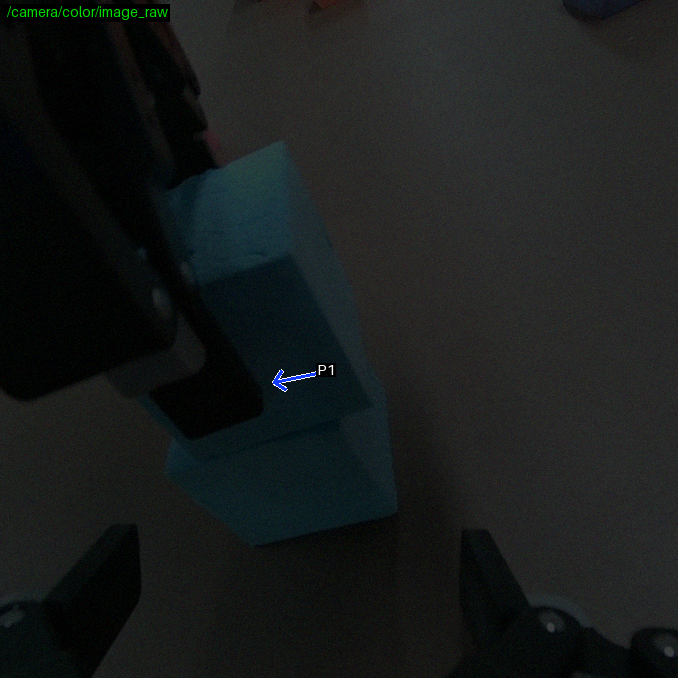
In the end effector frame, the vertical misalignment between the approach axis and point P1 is 5.0 cm up.
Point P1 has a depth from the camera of 14.9 cm.
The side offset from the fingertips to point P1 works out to 0.7 cm left.
